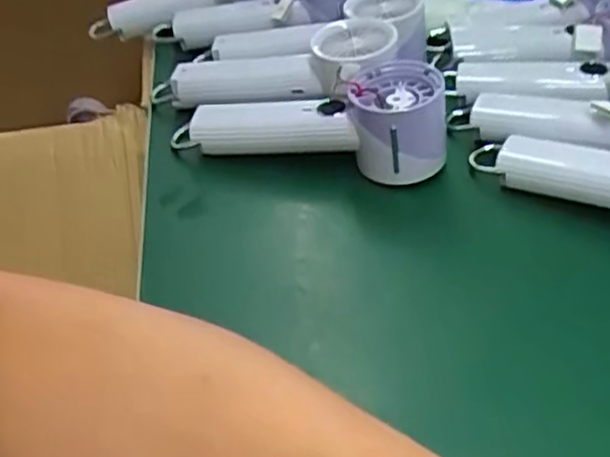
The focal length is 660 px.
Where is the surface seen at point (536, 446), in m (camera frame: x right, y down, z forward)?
(0.138, 0.130, 0.387)

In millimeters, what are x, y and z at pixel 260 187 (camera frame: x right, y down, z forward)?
(-32, -30, 480)

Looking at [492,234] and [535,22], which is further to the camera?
[535,22]

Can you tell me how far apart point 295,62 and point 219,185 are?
107mm

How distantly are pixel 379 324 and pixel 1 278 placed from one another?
200 mm

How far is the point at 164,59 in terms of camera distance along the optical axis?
61.4 cm

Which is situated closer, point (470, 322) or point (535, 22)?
point (470, 322)

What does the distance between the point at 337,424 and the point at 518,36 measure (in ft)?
1.324

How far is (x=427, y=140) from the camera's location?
0.419m

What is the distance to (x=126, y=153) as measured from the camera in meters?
0.524

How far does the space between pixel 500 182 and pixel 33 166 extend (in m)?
0.354

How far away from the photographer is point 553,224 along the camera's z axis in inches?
16.40

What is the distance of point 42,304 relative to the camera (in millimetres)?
292

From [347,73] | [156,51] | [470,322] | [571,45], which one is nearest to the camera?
[470,322]

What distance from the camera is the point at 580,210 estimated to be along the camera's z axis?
0.417m

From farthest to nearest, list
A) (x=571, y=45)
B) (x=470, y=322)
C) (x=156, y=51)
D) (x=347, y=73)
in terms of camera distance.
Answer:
(x=156, y=51) > (x=571, y=45) > (x=347, y=73) > (x=470, y=322)

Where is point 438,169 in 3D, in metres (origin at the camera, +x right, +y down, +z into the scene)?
(0.090, -0.040, 0.440)

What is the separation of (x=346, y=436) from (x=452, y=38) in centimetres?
38.9

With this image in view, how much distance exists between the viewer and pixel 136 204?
530 millimetres

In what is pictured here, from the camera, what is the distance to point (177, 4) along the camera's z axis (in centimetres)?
56.4

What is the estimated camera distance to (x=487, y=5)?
587 millimetres

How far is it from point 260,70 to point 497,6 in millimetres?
226

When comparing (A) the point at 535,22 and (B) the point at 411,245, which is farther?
(A) the point at 535,22
